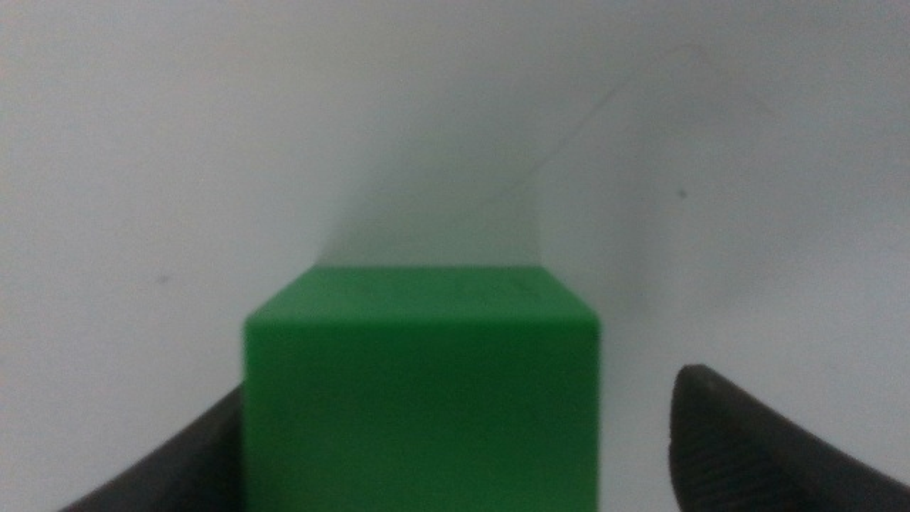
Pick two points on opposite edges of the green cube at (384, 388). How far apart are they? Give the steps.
Actual size ≈ 5.7 cm
Endpoints: (243, 388), (597, 388)
Size in pixels = 597 - 243 = 354 px
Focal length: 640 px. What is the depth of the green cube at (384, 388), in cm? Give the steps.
Distance = focal length × actual size / size in pixels = 640 × 5.7 / 354 = 10.3 cm
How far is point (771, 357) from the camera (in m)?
0.150
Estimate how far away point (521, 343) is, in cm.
10.0
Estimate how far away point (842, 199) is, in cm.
14.6
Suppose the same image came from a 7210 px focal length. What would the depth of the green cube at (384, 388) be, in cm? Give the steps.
Distance = focal length × actual size / size in pixels = 7210 × 5.7 / 354 = 116.1 cm
